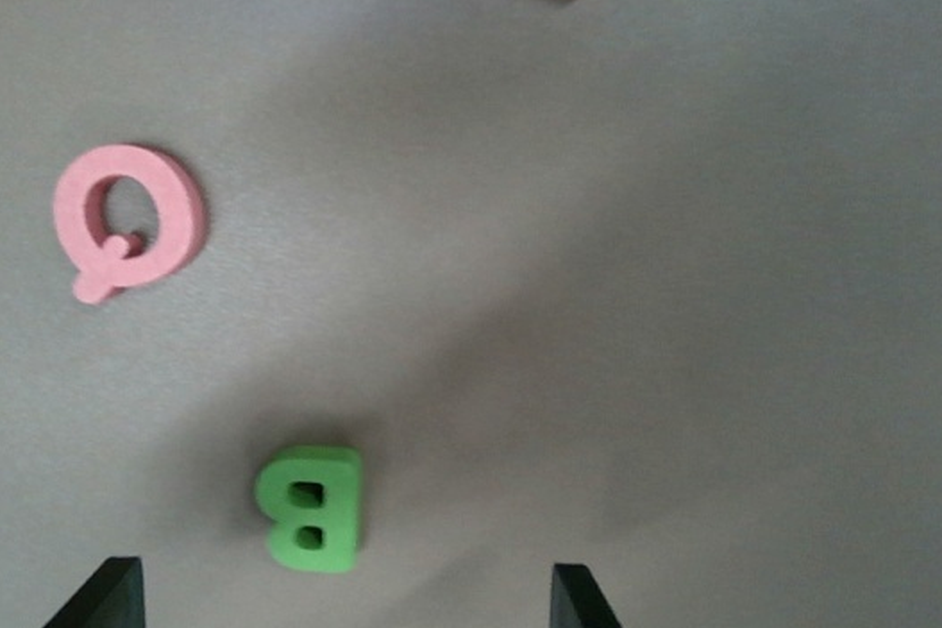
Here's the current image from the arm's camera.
- In the real world, how wide is the pink letter seen at 109,260 in centimetres? Round it. Format: JSON
- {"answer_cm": 3}
- For the green letter seen at 308,489, is its width over 4.4 cm? Format: JSON
- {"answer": false}
- depth from camera for the green letter seen at 308,489
Report lengths in centimetres. Round it. Format: JSON
- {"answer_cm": 18}
